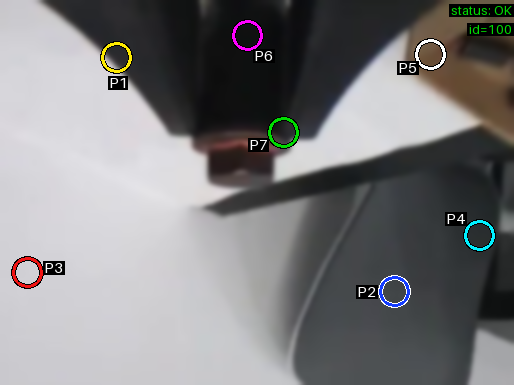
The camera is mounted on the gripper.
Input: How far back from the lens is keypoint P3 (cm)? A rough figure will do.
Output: 71 centimetres
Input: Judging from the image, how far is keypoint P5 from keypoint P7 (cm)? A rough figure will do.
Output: 35 centimetres
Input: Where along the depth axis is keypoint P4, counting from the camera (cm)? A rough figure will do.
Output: 113 centimetres
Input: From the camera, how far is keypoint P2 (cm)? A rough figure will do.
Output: 99 centimetres
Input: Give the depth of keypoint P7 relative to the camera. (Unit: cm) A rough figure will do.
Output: 11 centimetres
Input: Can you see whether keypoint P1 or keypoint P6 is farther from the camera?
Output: keypoint P6
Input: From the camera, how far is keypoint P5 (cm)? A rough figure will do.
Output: 43 centimetres
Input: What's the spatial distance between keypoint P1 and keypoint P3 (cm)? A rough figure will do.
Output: 68 centimetres
